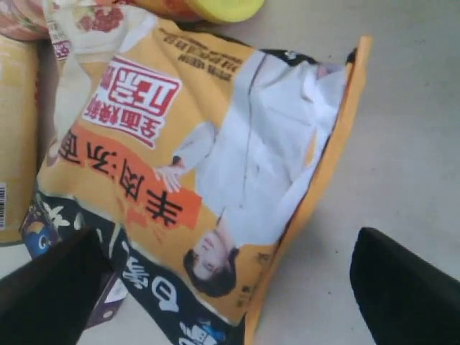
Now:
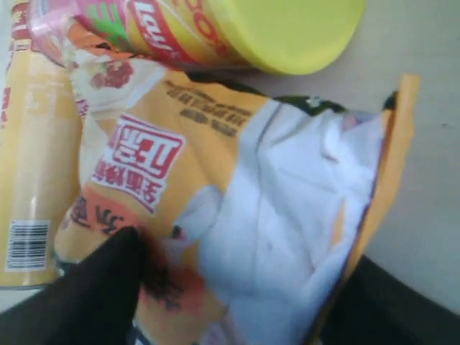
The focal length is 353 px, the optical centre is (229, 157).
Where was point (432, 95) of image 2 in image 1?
[335, 61]
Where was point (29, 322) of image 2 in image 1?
on the gripper
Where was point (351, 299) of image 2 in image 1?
on the gripper
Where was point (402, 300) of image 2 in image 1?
on the gripper
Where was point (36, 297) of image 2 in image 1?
on the gripper
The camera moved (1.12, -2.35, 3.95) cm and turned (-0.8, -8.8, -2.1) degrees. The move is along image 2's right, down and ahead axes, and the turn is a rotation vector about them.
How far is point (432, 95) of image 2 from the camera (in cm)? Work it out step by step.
Same point in image 1: (335, 61)
Lens distortion: small
Without the rotation = (335, 61) rotated by (0.8, 8.8, 2.1) degrees = (402, 55)
Parallax in y = 55 - 95 = -40 px
Pixels from centre = 55 - 157 = -102 px
Depth = (focal length * move down - pixels from centre * move ahead) / parallax = (353 * (-2.35) - (-102) * 3.95) / (-40) = (-829.55 - (-402.9)) / (-40) = -426.65 / (-40) = 10.7 cm
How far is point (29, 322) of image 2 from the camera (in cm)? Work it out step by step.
Same point in image 1: it moves with the camera, so can't triangulate
Depth ≈ 6.5 cm
